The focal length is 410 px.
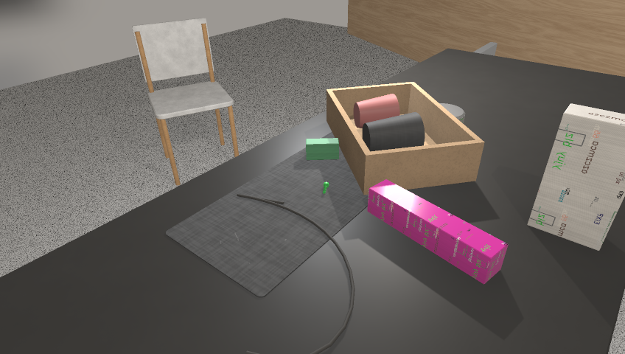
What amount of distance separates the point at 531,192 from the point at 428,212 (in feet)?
0.76

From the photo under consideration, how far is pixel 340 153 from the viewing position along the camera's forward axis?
799 millimetres

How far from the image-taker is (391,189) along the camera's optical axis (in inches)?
24.15

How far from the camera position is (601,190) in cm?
52.0

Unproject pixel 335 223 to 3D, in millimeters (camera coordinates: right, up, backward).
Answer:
(35, -69, -616)

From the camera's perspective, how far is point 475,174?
696mm

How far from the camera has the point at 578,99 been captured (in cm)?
100.0

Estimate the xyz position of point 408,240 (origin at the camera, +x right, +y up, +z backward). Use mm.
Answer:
(137, -90, -583)

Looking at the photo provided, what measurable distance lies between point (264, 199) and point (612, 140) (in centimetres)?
47.8

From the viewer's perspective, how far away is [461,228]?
533mm

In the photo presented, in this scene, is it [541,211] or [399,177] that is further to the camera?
[399,177]

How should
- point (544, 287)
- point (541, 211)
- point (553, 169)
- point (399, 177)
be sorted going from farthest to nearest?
point (399, 177)
point (541, 211)
point (553, 169)
point (544, 287)

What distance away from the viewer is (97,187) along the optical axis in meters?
2.46

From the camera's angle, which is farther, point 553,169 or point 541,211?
point 541,211

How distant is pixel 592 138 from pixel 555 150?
44 mm

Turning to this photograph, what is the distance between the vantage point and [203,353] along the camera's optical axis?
437 mm

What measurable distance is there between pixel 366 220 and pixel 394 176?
0.10 metres

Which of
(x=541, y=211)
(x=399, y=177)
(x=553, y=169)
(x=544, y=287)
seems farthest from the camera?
(x=399, y=177)

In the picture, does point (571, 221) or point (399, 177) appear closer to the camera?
point (571, 221)

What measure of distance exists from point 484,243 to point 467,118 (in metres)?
0.49

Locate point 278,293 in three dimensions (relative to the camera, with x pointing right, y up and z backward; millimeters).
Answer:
(-42, -144, -506)

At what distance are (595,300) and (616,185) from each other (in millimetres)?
144

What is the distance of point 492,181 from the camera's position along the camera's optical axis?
0.71 m
